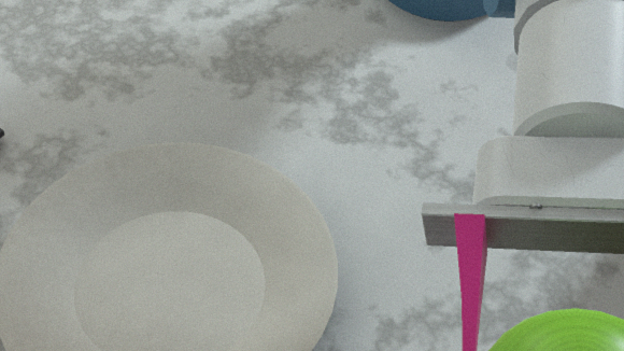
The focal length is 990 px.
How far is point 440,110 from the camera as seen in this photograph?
0.66 meters

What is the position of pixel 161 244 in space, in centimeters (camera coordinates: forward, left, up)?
(57.9, 8.8, -4.1)

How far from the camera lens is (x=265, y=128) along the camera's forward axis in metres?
0.65

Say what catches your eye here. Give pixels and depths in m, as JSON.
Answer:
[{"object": "plate", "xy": [165, 283], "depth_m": 0.562}]

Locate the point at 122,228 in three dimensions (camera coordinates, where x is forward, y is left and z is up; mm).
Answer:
(586, 113, -32)

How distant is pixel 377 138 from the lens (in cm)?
64.4

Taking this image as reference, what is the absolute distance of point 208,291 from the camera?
55.9 centimetres

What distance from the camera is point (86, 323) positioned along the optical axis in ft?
1.78

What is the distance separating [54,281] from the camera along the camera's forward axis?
1.823 ft

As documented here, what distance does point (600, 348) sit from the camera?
0.994 ft

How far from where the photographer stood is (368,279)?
0.57 meters

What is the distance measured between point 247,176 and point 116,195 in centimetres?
7.9
